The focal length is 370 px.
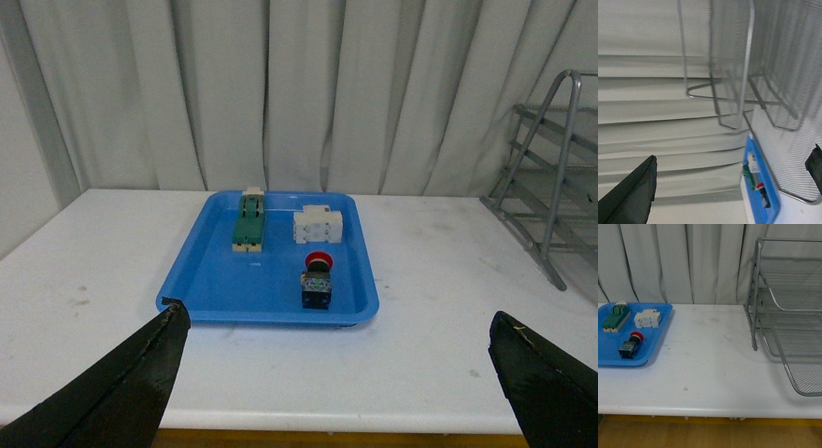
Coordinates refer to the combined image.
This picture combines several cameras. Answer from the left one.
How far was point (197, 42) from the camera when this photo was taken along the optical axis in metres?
0.59

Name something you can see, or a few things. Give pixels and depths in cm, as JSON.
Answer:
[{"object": "button", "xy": [317, 281], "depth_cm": 46.5}]

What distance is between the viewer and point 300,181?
730 millimetres

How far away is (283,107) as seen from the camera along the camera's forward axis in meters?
0.65

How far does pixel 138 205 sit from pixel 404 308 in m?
0.52

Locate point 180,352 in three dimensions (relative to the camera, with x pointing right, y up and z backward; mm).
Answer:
(-31, -32, -96)

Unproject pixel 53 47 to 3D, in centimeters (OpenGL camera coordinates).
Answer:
(-39.6, 29.5, -59.6)

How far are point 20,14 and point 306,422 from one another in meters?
0.71

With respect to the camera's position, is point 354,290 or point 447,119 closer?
point 354,290

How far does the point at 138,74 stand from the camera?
62.1 cm

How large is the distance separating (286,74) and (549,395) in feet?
2.03

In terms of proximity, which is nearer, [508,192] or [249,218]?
[249,218]

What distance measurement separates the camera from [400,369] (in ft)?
1.30

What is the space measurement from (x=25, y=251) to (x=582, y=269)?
0.84 m

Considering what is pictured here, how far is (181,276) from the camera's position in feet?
1.58

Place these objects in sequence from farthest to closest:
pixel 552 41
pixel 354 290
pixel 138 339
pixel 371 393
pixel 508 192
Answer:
pixel 508 192
pixel 552 41
pixel 354 290
pixel 371 393
pixel 138 339

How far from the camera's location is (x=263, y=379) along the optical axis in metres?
0.38

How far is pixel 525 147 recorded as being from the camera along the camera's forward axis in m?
0.60
